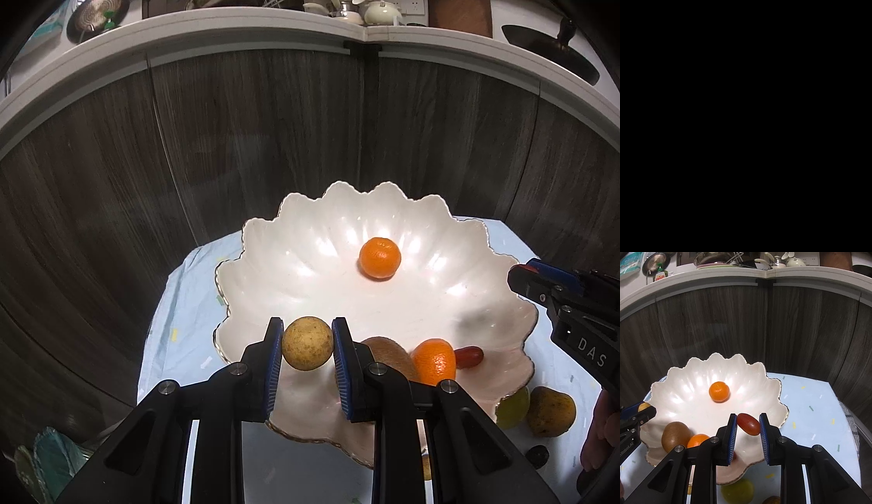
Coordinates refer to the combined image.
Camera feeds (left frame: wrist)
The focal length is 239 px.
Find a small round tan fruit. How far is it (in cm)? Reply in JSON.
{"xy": [307, 344], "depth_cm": 10.1}
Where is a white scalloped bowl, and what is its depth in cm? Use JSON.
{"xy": [387, 311], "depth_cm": 22.3}
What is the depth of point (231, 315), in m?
0.163
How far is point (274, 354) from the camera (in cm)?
8.7
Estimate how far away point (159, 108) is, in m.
0.219
